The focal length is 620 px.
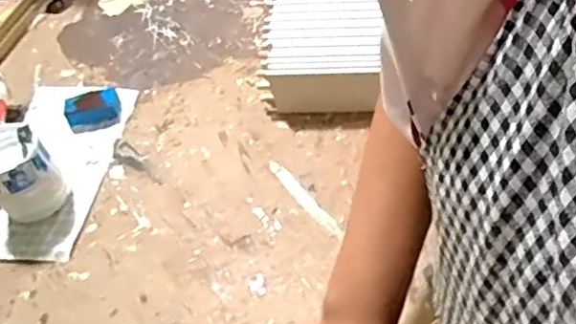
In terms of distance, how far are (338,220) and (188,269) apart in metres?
0.15

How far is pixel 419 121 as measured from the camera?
337 mm

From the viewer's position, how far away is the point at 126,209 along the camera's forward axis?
679 millimetres

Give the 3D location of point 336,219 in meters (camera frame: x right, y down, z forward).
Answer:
(0.051, 0.055, 0.619)

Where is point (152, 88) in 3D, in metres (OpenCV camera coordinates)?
(-0.162, -0.094, 0.792)

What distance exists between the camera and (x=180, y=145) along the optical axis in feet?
2.36

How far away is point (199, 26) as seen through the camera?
0.85 m

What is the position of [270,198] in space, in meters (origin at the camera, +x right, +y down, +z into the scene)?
(-0.014, 0.035, 0.653)

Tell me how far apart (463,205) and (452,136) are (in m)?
0.03

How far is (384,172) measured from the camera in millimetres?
443

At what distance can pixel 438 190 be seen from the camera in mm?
319

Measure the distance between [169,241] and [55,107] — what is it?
257 mm

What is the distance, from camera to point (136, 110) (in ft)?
2.53

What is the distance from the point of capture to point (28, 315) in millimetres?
625

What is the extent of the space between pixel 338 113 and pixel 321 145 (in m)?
0.05

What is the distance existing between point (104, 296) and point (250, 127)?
227 mm

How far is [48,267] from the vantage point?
2.142 feet
